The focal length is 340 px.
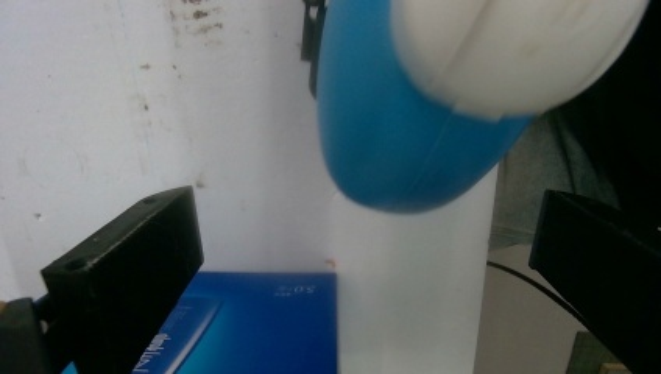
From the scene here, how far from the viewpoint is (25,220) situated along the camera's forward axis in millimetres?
305

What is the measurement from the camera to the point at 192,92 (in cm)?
27.1

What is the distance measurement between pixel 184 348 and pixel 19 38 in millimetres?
268

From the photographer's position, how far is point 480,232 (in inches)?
11.92

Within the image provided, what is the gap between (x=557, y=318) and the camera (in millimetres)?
1068

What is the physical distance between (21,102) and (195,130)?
143 millimetres

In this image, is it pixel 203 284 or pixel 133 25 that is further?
pixel 203 284

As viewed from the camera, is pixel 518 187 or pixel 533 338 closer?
pixel 518 187

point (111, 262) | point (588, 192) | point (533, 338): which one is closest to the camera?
point (111, 262)

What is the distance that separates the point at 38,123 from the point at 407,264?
340 mm

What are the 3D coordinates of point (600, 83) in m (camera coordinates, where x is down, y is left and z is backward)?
(-0.097, -0.252, -0.313)

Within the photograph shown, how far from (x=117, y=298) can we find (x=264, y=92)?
228 mm

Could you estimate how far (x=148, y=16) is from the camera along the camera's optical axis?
25.6 cm

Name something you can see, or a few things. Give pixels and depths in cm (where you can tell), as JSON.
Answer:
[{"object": "blue carton", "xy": [250, 320], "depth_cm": 25.0}, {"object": "bottle", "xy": [398, 133]}]

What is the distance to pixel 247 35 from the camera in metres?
0.259

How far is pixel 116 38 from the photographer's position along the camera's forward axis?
26.0 centimetres

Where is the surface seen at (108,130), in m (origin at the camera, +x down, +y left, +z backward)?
(-0.048, 0.186, -0.281)

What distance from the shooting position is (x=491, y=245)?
1.389ft
